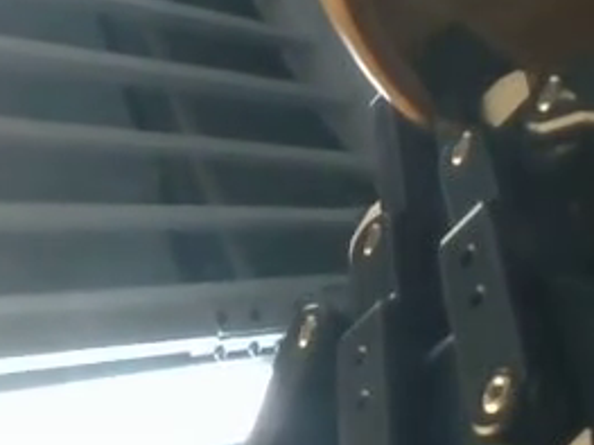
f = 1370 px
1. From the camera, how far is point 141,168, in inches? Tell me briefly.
From the viewpoint of this photo, point 141,168 is 119.0 inches away.
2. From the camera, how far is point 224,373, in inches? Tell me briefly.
From the viewpoint of this photo, point 224,373 is 106.0 inches away.
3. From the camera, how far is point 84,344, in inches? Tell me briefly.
From the viewpoint of this photo, point 84,344 is 92.8 inches away.
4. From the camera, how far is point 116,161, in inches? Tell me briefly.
From the viewpoint of this photo, point 116,161 is 116.6 inches away.
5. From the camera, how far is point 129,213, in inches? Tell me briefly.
From the viewpoint of this photo, point 129,213 is 109.3 inches away.
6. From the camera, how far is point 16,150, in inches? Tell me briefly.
From the viewpoint of this photo, point 16,150 is 106.9 inches away.
